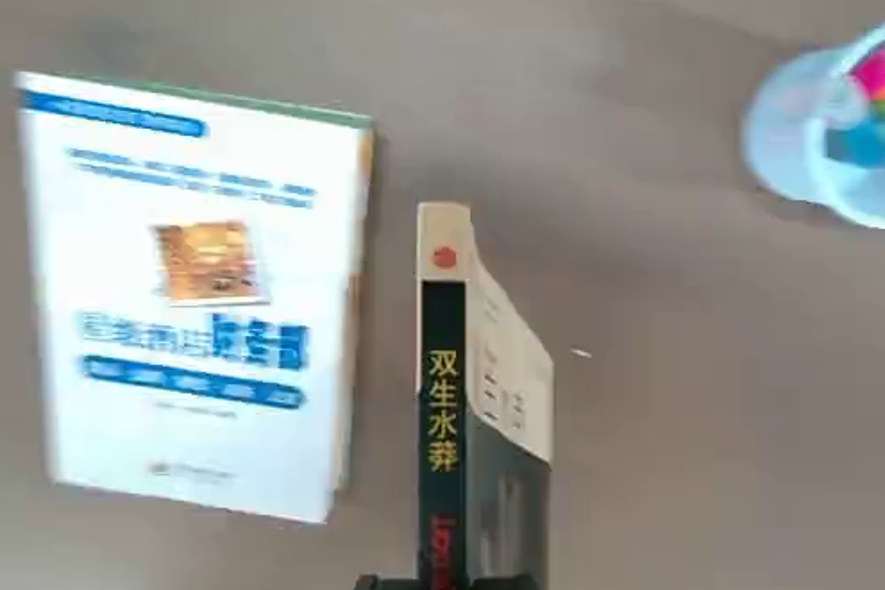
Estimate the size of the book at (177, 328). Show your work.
True span ~ 23.8 cm
Edge pixels: (164, 495), (196, 92)
Span in the image = sqrt((196 - 164)**2 + (495 - 92)**2) = 404 px
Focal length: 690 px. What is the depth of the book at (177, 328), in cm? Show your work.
Depth = focal length * true span / span in the image = 690 * 23.8 / 404 = 40.6 cm
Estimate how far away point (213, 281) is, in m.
0.386
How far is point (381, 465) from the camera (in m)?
0.479
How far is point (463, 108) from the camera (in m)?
0.395
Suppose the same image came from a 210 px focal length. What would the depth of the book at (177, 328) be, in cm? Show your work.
Depth = focal length * true span / span in the image = 210 * 23.8 / 404 = 12.4 cm
